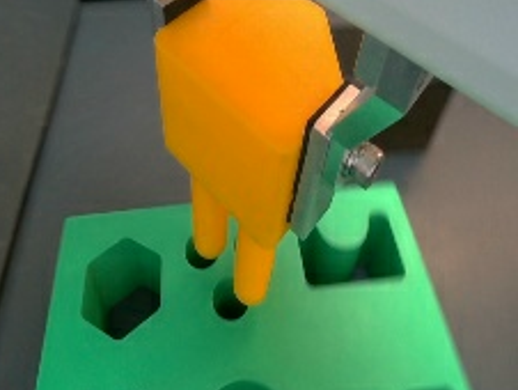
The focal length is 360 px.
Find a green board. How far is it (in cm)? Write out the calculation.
Position in the image: (349, 342)
Endpoints: (44, 348), (452, 348)
Apparent size = 452 − 44 = 408 px
Actual size ≈ 22.8 cm
Distance from the camera = focal length × actual size ÷ apparent size = 360 × 22.8 ÷ 408 = 20.1 cm
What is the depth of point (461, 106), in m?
0.351
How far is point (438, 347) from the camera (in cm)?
19.5
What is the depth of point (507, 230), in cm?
28.6
